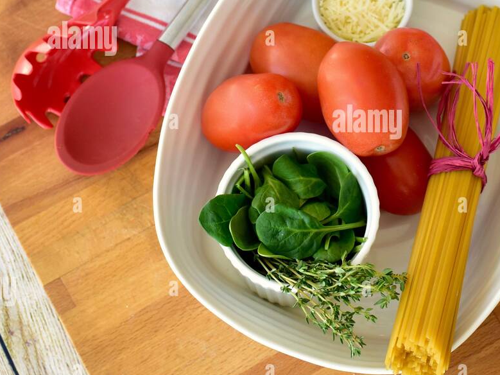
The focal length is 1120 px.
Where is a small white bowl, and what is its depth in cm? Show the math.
Pixel: (305, 148)
Edges: (251, 288), (330, 138)
Span in pixels = sqrt((330 - 251)**2 + (288 - 138)**2) = 170 px
Actual span ~ 10.5 cm
Depth = focal length * actual span / span in pixels = 1120 * 10.5 / 170 = 69.2 cm
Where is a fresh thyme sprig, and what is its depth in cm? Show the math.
Pixel: (334, 293)
Edges: (257, 261), (386, 307)
Span in pixels = sqrt((386 - 257)**2 + (307 - 261)**2) = 137 px
Actual span ~ 8.1 cm
Depth = focal length * actual span / span in pixels = 1120 * 8.1 / 137 = 66.2 cm
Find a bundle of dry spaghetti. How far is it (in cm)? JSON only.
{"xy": [448, 214], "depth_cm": 70.9}
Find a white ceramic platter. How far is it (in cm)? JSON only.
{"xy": [437, 9], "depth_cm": 80.4}
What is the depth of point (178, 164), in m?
0.719
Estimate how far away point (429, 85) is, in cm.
74.0
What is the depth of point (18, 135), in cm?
77.2
